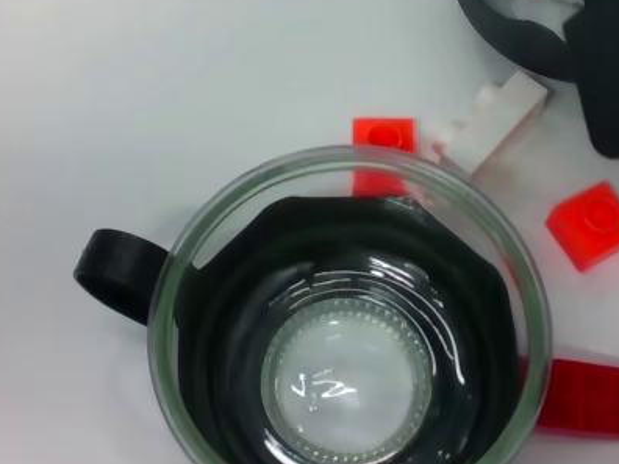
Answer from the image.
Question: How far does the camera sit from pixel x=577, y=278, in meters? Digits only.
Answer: 0.222

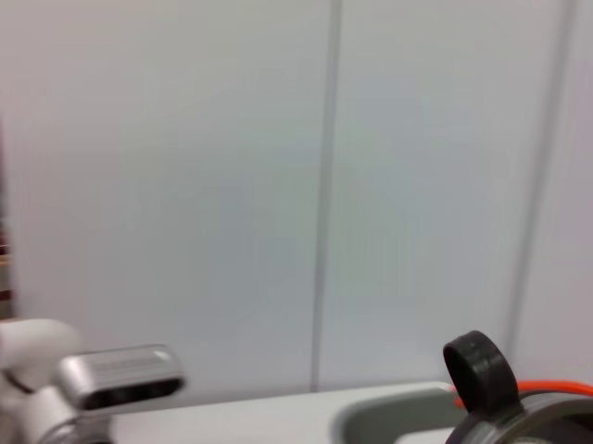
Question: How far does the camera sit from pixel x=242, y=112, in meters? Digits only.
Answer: 0.670

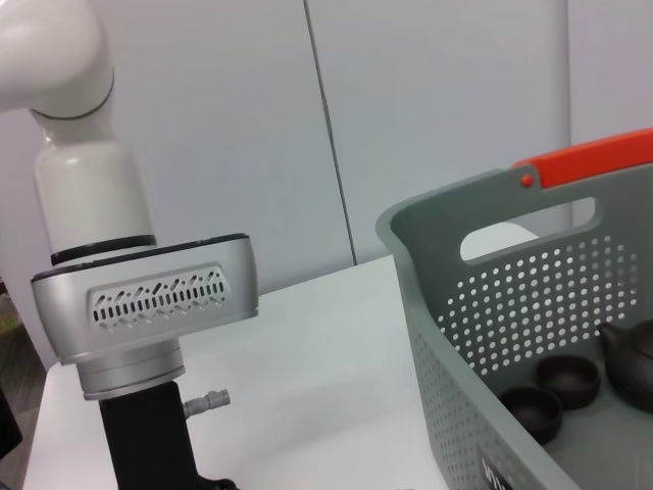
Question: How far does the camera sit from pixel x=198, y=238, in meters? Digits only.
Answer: 0.706

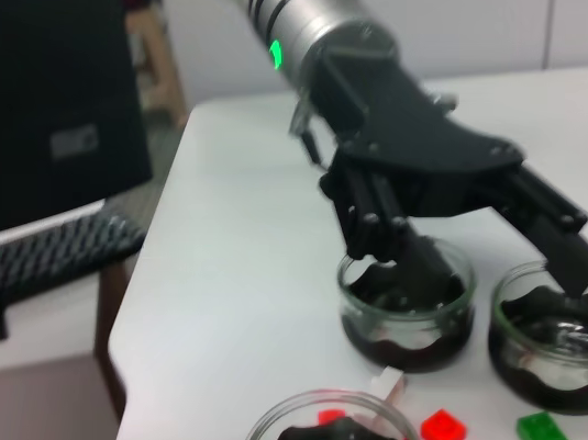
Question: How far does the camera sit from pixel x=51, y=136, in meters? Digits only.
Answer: 0.688

